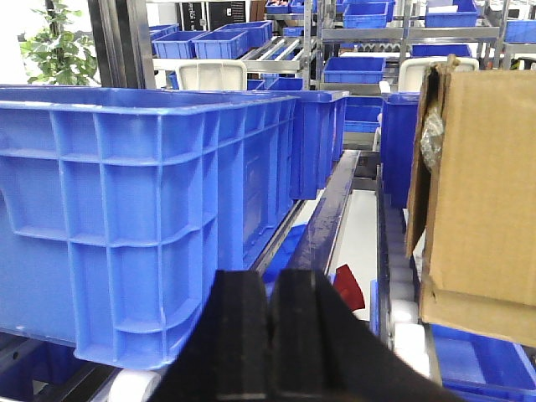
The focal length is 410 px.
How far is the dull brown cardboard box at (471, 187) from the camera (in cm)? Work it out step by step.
True span ≈ 18.8 cm
Edges: (471, 71), (471, 332)
Span in the image = 332 - 71 = 261 px
Depth = focal length · true span / span in the image = 410 · 18.8 / 261 = 29.5 cm
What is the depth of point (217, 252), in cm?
29.9
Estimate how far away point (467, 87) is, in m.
0.27
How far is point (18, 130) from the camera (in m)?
0.23
